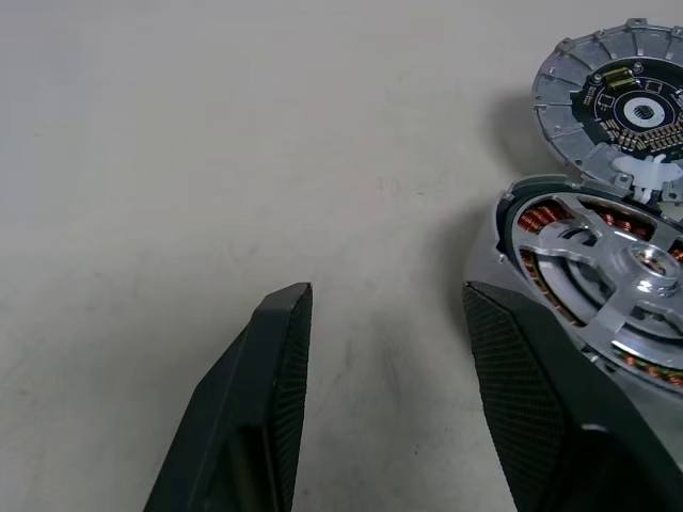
- Relative to the surface at x=192, y=307, how far back does the surface at x=593, y=129 sit?
A) 3.5 inches
B) 1.3 inches
C) 2.1 inches
D) 5.7 inches
- B
- How far away from the viewer does the silvery spoked rotor at x=629, y=273 sit?
A) 5.0 inches
B) 9.8 inches
C) 19.4 inches
- A
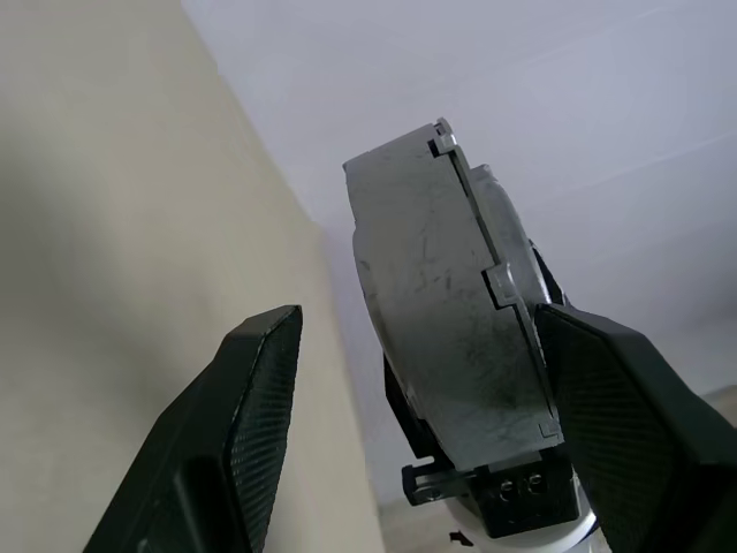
- How far away from the viewer does the housing at x=439, y=335 sit?
A) 5.2 inches
B) 3.7 inches
- B
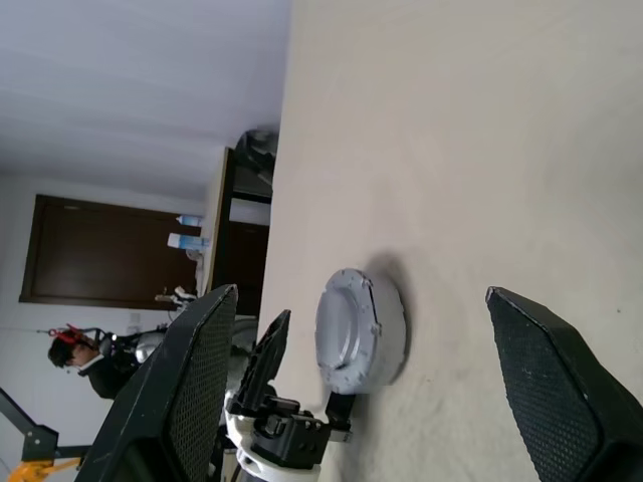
- How far away from the viewer does the surface at x=537, y=464 sit?
A) 1.9 inches
B) 0.7 inches
C) 3.0 inches
D) 1.1 inches
- C
